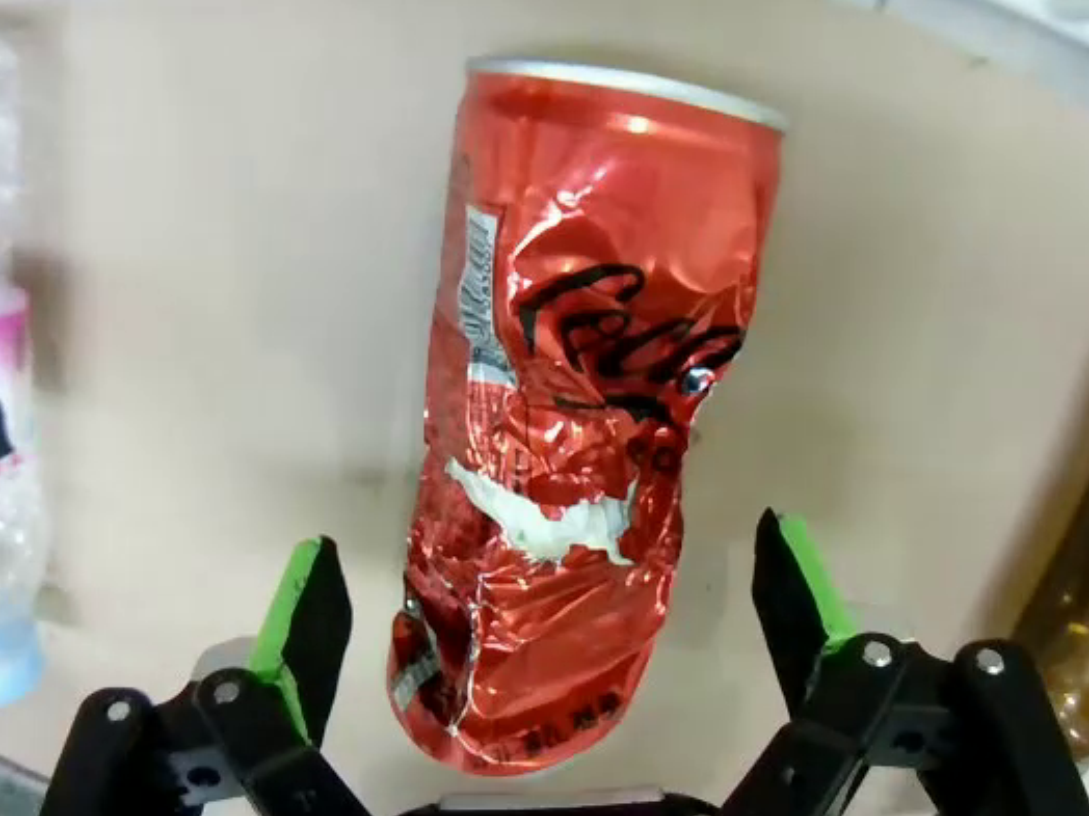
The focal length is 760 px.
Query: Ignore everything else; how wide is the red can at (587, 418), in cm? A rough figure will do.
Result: Around 4 cm, I'd say.
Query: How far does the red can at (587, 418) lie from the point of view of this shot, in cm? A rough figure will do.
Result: About 11 cm from the camera.
